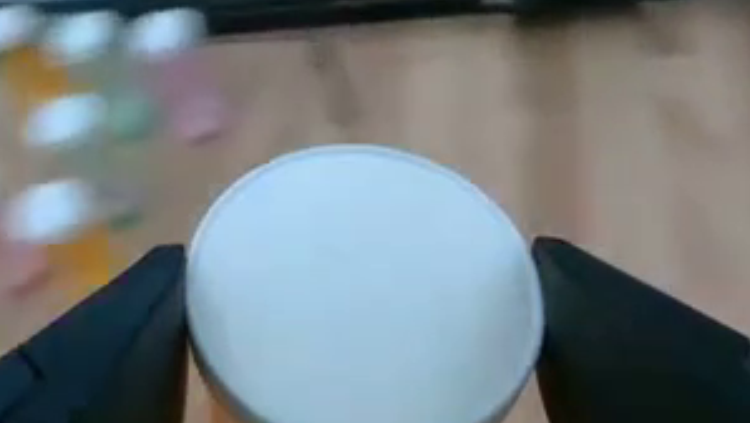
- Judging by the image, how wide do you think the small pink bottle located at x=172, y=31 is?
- 2.8 cm
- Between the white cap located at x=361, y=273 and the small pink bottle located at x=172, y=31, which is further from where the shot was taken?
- the small pink bottle
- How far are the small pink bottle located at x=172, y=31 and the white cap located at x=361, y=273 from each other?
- 26.4 cm
